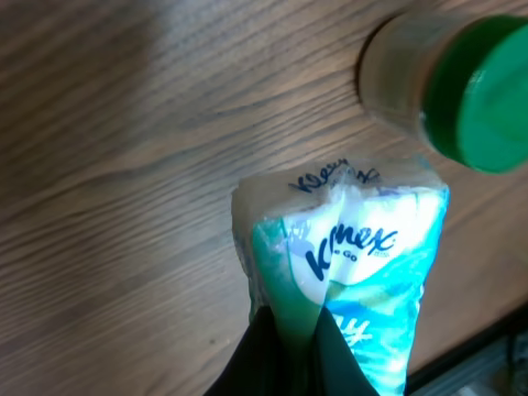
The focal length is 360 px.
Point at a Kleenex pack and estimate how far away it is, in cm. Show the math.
Pixel: (338, 220)
Endpoints: (305, 348), (349, 160)
Apparent size = √((349 − 305)² + (348 − 160)²) = 193 px
True size ≈ 4.8 cm
Depth = focal length × true size / apparent size = 360 × 4.8 / 193 = 9.0 cm
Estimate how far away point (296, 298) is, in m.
0.080
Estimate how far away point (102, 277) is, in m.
0.213
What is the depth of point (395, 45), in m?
0.180
